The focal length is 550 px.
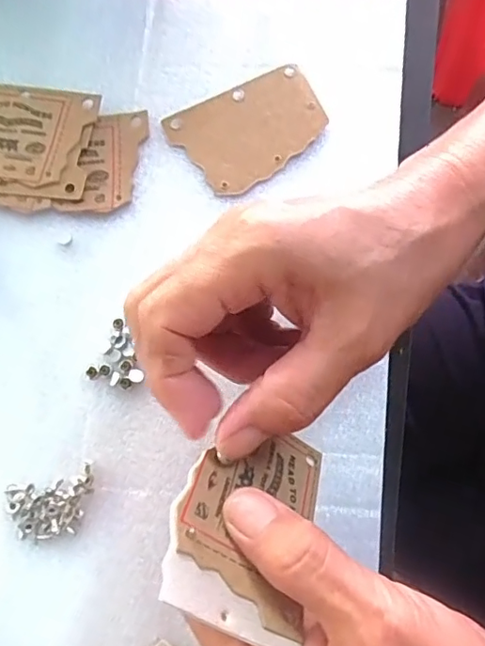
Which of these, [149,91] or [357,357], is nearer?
[357,357]

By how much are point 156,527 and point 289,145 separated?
0.198 m

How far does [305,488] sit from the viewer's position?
21.7cm

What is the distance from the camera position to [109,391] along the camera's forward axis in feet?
0.882

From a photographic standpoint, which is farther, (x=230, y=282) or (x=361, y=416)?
(x=361, y=416)

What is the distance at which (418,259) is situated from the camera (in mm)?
182

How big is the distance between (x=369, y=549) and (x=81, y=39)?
0.309 metres

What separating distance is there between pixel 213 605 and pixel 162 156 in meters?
0.220

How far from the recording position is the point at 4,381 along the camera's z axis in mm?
282

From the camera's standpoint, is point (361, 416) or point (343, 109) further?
point (343, 109)

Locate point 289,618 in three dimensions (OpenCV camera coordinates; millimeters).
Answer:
(16, 98, 175)

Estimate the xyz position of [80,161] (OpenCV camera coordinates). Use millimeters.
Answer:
(-83, -84, 303)

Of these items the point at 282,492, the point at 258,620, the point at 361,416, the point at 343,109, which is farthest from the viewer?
the point at 343,109

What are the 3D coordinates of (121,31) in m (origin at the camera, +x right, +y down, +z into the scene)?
(-0.066, -0.162, 0.325)

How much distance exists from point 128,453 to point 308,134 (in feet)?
0.600

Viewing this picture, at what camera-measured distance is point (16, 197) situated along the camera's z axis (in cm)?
30.1

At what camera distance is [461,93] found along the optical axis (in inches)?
42.52

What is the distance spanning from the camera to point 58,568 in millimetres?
251

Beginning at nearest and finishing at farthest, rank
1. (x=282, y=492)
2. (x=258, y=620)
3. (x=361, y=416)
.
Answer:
(x=258, y=620), (x=282, y=492), (x=361, y=416)

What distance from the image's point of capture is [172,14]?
0.323 meters

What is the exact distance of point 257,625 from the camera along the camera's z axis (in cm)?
16.9

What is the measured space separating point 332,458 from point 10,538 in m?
0.151

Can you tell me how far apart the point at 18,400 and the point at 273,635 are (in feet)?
0.566
